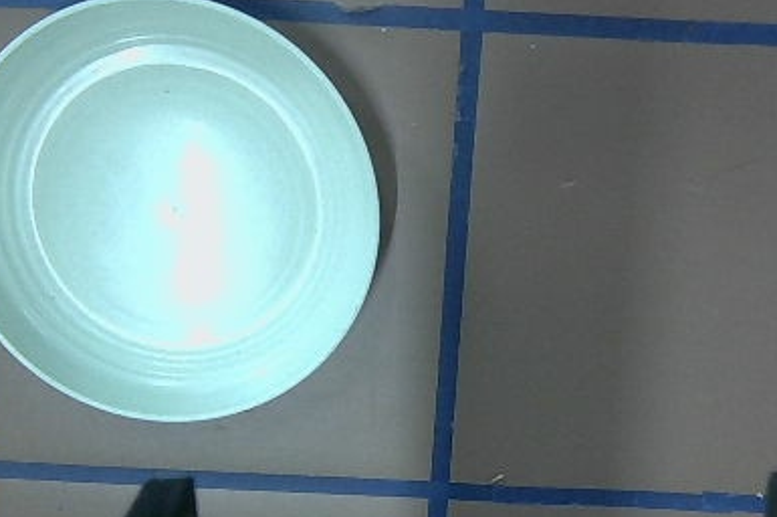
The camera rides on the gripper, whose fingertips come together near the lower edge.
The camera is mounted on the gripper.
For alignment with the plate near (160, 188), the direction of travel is left.
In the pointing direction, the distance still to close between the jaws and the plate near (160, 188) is 29 cm.
